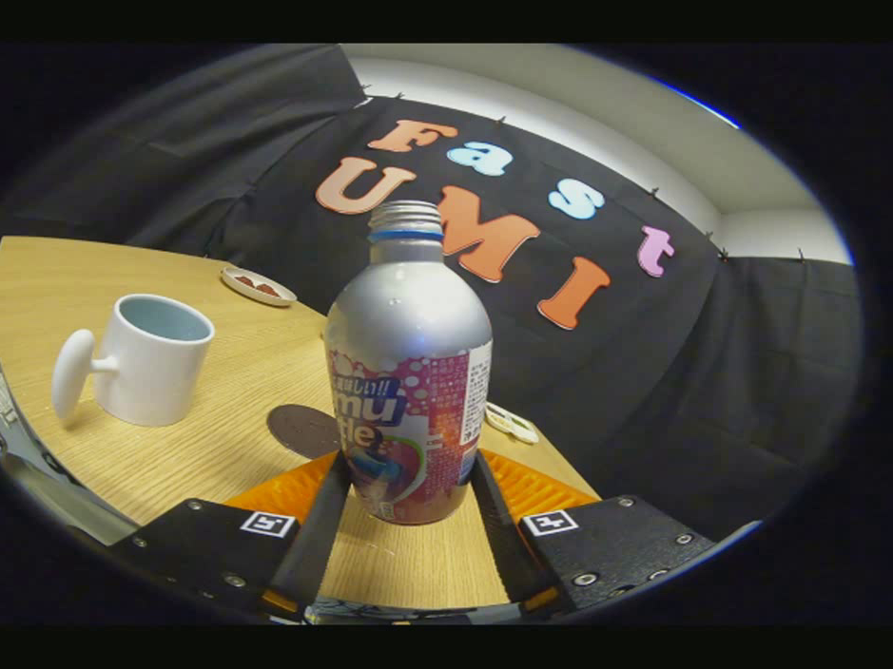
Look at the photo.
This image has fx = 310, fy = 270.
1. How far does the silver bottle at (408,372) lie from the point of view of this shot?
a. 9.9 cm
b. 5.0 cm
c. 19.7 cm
a. 9.9 cm
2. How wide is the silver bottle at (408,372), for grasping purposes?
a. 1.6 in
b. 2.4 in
b. 2.4 in
